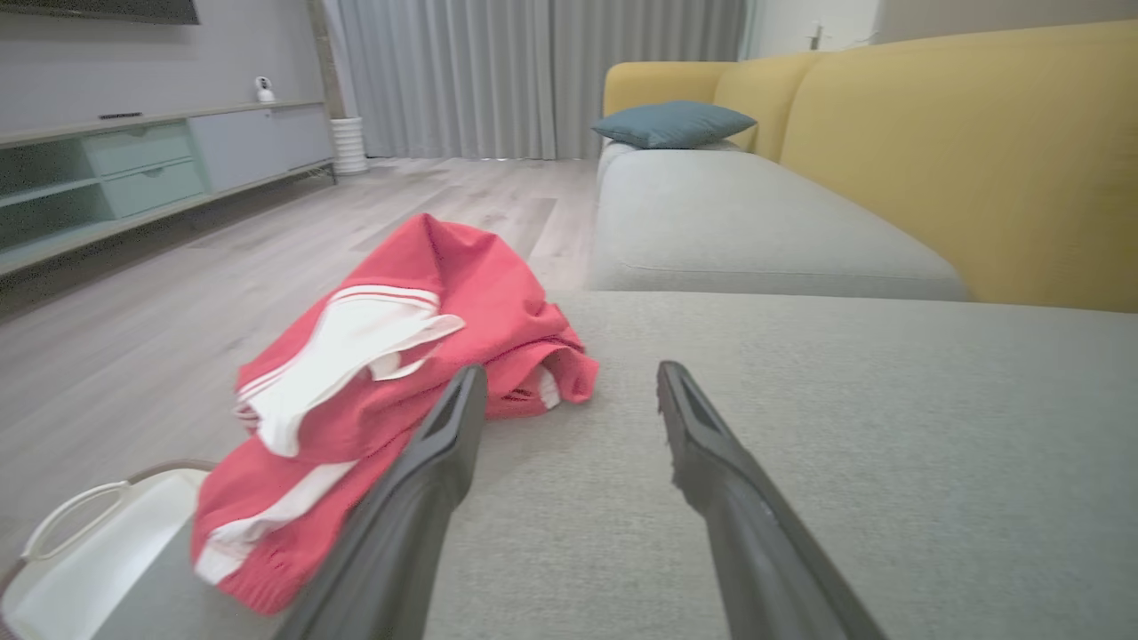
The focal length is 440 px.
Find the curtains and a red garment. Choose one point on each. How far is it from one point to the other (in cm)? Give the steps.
Curtains: pixel (533, 81), depth ≈ 338.1 cm
Red garment: pixel (498, 284), depth ≈ 31.6 cm
Offset in the image plane ≈ 200.8 cm
Depth offset = 338.1 − 31.6 = 306.5 cm
Distance = √(offset in the image plane² + depth offset²) = √(200.8² + 306.5²) = 366.4 cm
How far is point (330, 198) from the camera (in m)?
2.481
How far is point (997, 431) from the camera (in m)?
0.268
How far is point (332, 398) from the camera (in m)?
0.224
